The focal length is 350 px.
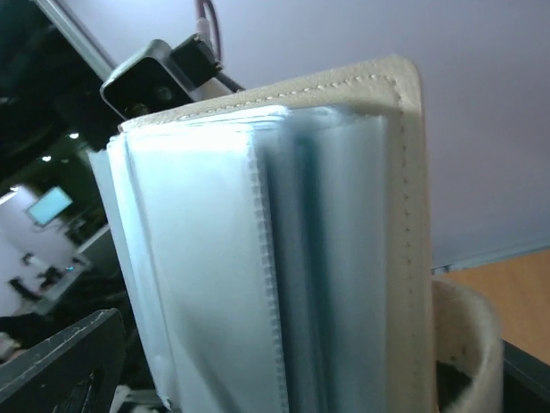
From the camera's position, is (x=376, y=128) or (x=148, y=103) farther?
(x=148, y=103)

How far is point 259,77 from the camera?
62.9 cm

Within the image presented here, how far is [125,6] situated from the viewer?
63.2cm

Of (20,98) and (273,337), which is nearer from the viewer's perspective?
(273,337)

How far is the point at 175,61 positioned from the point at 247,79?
1.562 feet

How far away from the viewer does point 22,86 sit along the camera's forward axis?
2542 millimetres

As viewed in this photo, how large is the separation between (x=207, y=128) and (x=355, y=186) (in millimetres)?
28

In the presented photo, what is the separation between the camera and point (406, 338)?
0.224ft

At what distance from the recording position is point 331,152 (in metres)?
0.062

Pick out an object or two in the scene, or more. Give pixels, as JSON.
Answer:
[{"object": "clear pockets", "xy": [212, 277]}]

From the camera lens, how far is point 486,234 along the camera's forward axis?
0.678 metres

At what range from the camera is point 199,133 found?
6.4 cm

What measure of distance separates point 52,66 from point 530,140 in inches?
110.95

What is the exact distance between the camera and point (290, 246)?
6.2cm

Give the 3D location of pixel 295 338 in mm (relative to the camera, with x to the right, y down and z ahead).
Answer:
(4, 27, 71)

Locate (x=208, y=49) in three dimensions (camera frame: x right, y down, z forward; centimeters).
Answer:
(-3.8, -8.8, 19.6)

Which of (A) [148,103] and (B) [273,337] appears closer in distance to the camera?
(B) [273,337]

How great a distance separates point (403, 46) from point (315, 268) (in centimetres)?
56.5
